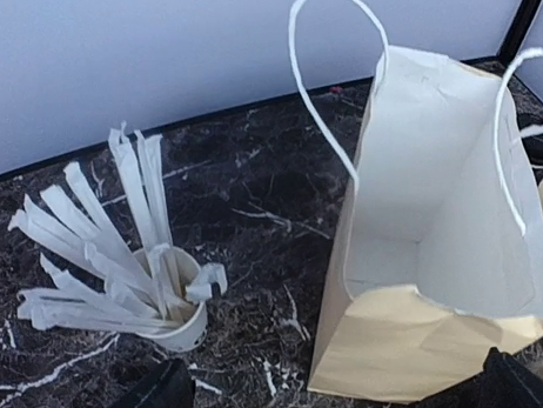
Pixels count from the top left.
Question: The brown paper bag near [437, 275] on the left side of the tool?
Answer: nope

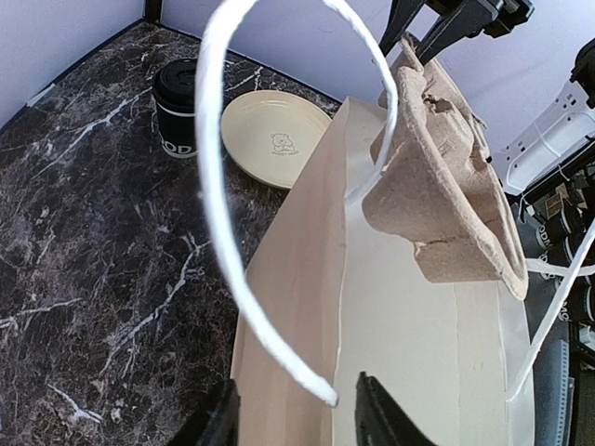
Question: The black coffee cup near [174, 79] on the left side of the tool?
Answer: yep

